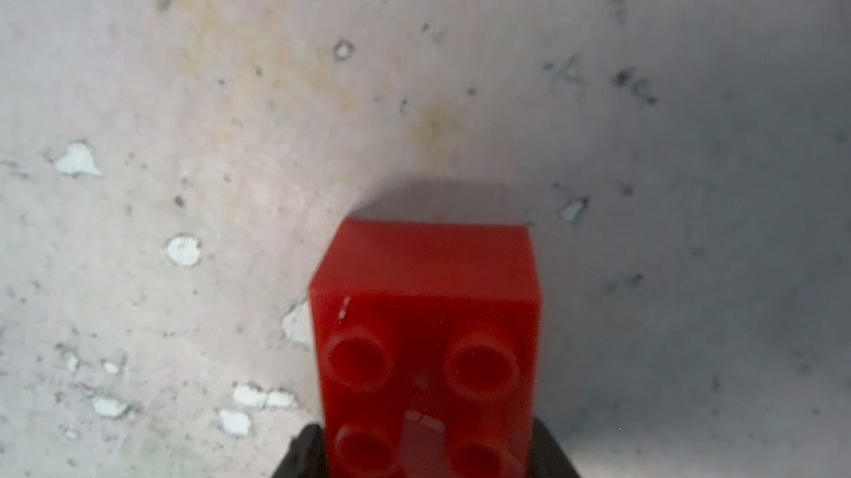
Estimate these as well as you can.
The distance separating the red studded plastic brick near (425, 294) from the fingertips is 0.048 m.
